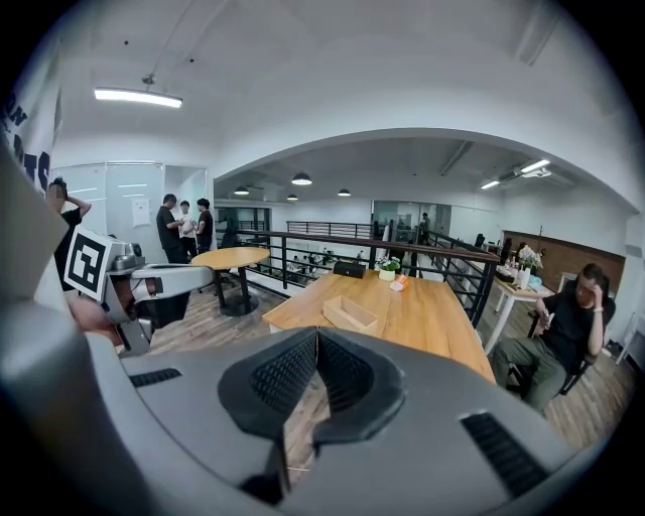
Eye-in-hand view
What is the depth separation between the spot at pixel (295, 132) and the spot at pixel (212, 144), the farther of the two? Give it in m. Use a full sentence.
Behind the spot at pixel (295, 132), at a greater camera distance, sits the spot at pixel (212, 144), by 0.81 m.

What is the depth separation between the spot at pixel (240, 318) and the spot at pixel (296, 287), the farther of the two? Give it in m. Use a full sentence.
Behind the spot at pixel (240, 318), at a greater camera distance, sits the spot at pixel (296, 287), by 0.67 m.

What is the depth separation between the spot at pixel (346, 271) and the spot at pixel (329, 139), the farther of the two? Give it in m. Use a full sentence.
Behind the spot at pixel (346, 271), at a greater camera distance, sits the spot at pixel (329, 139), by 0.33 m.

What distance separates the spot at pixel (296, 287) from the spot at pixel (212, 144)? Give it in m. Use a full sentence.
The direct distance between the spot at pixel (296, 287) and the spot at pixel (212, 144) works out to 3.58 m.

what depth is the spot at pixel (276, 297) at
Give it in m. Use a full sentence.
Looking through the camera, the spot at pixel (276, 297) is about 2.32 m away.

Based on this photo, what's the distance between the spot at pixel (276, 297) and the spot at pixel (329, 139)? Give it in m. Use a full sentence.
Measured in 3D, the distance from the spot at pixel (276, 297) to the spot at pixel (329, 139) is 2.32 m.

